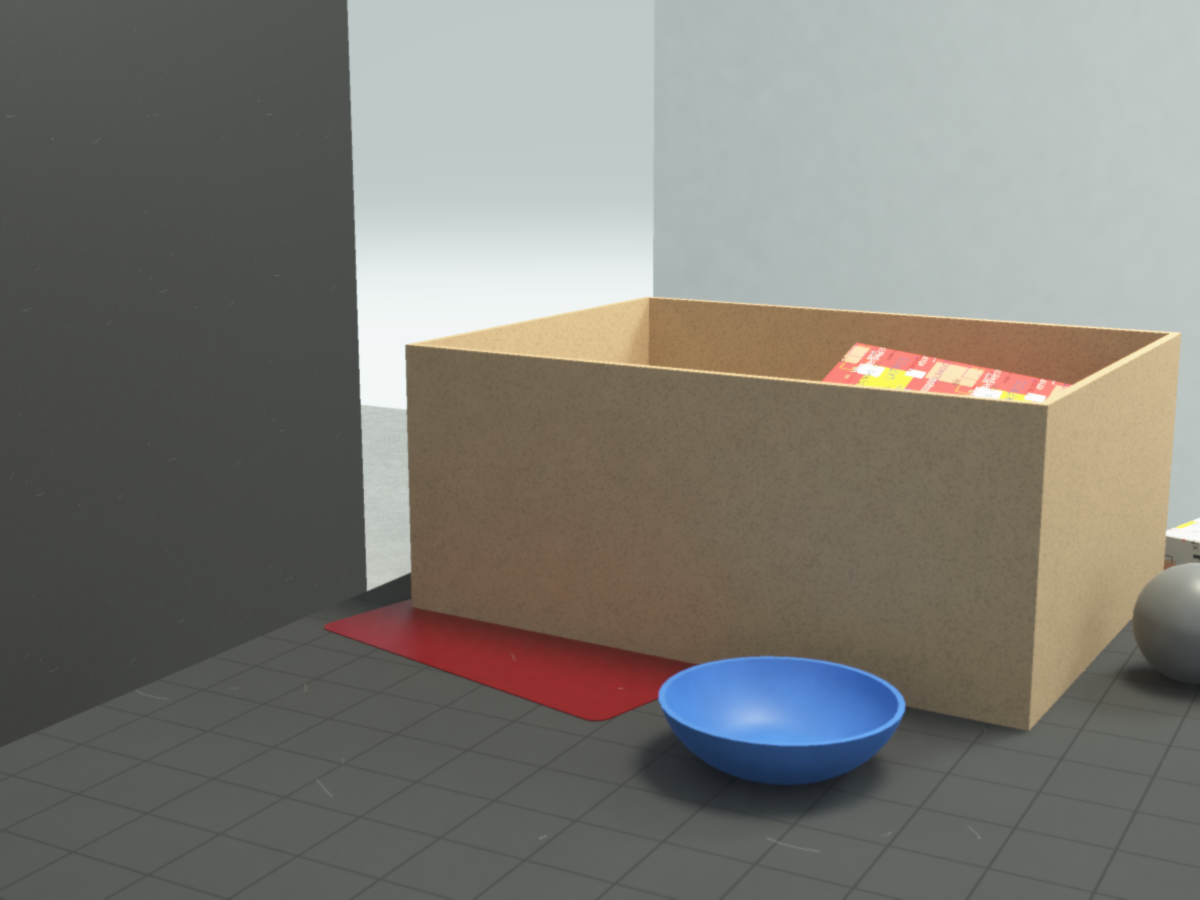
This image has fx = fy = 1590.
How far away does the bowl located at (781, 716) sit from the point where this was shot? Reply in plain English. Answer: From the lens, the bowl located at (781, 716) is about 815 mm away.
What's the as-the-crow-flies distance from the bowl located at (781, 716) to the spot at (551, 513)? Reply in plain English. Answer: In the real scene, the bowl located at (781, 716) and the spot at (551, 513) are separated by 207 mm, point to point.
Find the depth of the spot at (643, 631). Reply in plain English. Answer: The scene depth at the spot at (643, 631) is 930 mm.
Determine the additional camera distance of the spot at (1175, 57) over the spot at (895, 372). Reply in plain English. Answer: Subtracting the depth of the spot at (895, 372) from that of the spot at (1175, 57) gives 3042 mm.
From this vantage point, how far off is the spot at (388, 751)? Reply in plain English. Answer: From the viewpoint of this photo, the spot at (388, 751) is 793 mm away.
